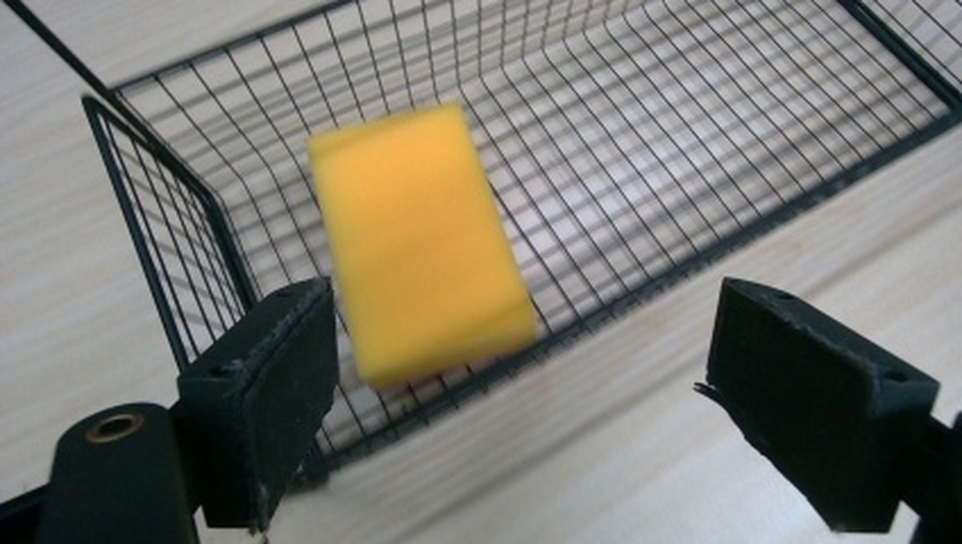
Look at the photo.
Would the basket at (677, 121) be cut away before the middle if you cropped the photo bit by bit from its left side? no
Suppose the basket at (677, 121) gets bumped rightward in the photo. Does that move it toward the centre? no
